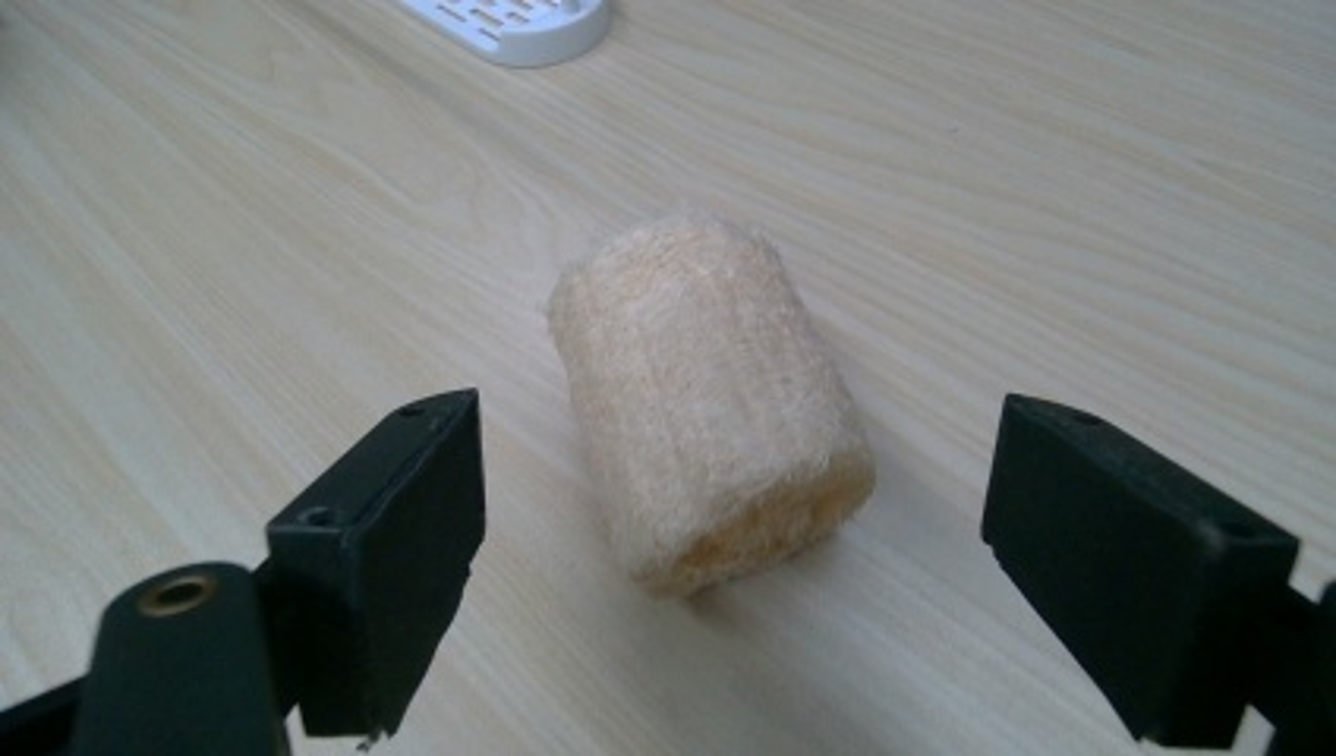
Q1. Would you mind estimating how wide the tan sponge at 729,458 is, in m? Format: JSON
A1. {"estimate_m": 0.055}

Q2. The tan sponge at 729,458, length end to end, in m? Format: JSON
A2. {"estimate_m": 0.083}

